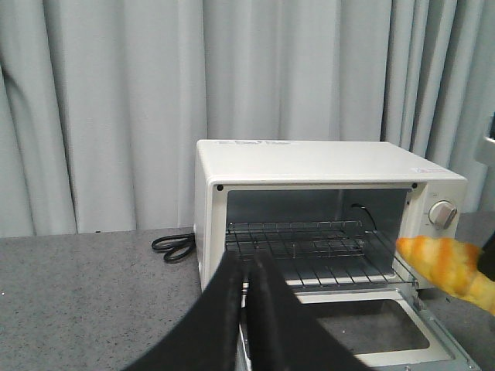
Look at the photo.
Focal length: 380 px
Is the bread beyond where the jaws end up after a 4 in advance along their pointing direction?
Options: Yes | No
Yes
What's the left-right separation from the fingertips to the bread?
Options: right 7.6 in | left 7.6 in
right 7.6 in
